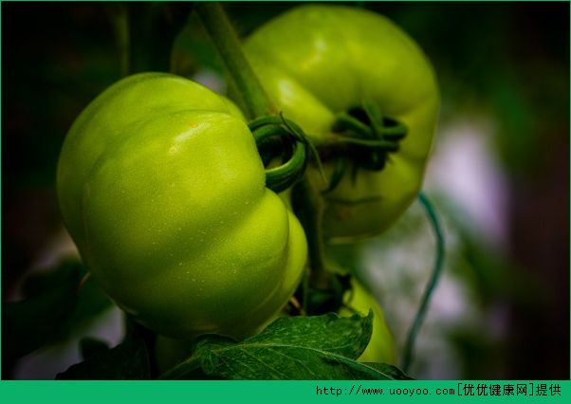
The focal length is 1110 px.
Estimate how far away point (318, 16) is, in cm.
41.8
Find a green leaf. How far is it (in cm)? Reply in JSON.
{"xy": [289, 352], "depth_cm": 33.1}
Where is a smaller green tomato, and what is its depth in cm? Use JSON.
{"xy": [379, 325], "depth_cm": 40.3}
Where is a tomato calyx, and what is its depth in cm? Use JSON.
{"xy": [363, 140], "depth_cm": 38.5}
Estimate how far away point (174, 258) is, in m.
0.325
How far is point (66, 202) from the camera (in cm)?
34.8
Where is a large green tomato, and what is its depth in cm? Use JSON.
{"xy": [178, 210], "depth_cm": 32.2}
